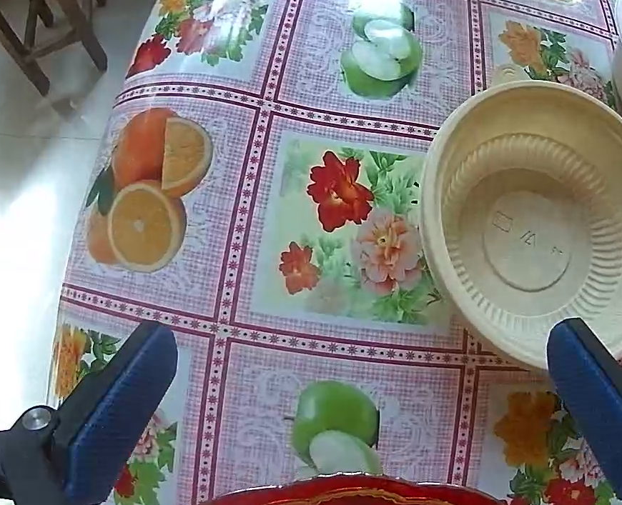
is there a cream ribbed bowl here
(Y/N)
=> Y.
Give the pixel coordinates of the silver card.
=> I don't see a silver card.
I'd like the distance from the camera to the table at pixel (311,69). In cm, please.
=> 24.4 cm.
